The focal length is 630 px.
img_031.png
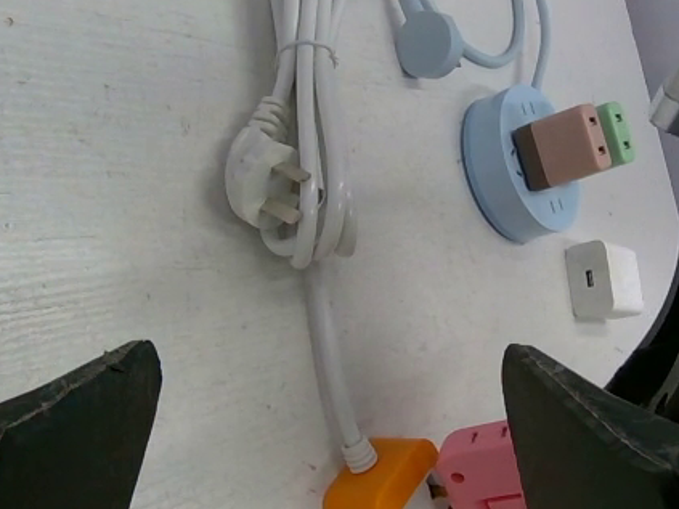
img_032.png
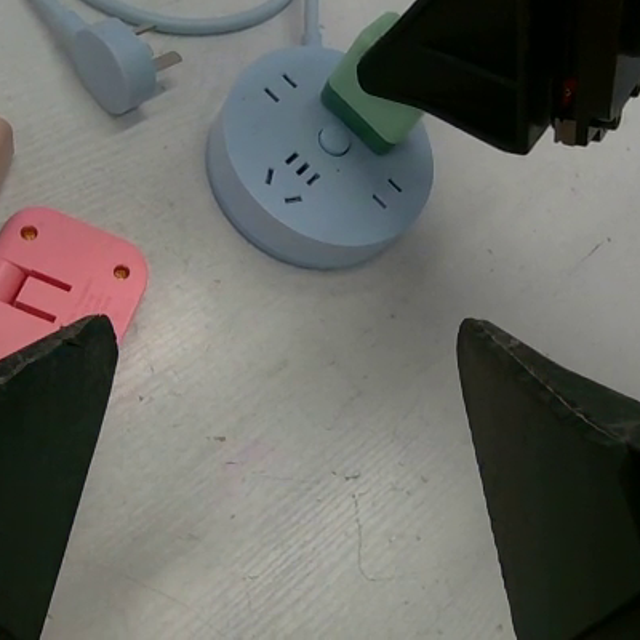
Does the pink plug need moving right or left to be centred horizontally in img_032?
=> right
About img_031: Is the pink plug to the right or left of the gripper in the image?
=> right
